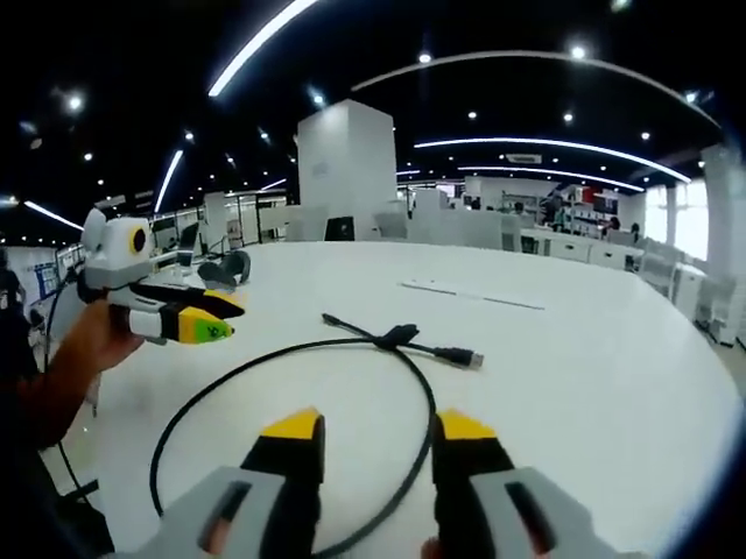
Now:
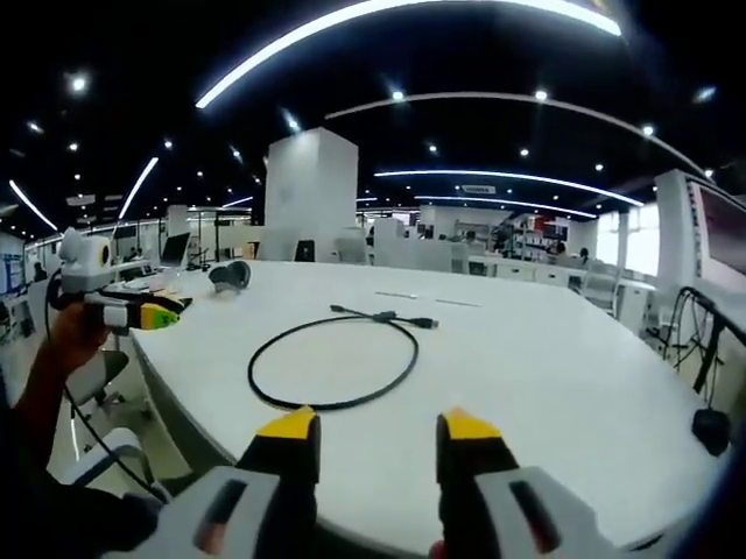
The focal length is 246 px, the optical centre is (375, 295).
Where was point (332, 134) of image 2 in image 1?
[362, 106]
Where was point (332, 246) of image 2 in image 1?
[372, 221]
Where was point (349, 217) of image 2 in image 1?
[389, 191]
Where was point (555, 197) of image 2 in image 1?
[602, 167]
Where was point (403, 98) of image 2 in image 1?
[432, 61]
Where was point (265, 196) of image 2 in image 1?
[298, 175]
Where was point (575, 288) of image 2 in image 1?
[632, 270]
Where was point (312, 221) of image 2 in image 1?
[350, 198]
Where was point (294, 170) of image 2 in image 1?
[325, 147]
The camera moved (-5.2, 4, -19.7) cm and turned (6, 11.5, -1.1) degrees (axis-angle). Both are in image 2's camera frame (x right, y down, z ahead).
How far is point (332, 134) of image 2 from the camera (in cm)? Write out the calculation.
Same point in image 1: (362, 106)
Lens distortion: too large to triangulate
Depth by eye ≈ 292.7 cm
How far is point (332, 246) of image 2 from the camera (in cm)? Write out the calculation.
Same point in image 1: (372, 221)
Lens distortion: small
Corrected for the turn = (372, 221) rotated by (-6, -11.5, 1.1) degrees = (324, 247)
Shift in x = 324 − 332 = -8 px, too small to triangulate
Depth by eye ≈ 330.6 cm
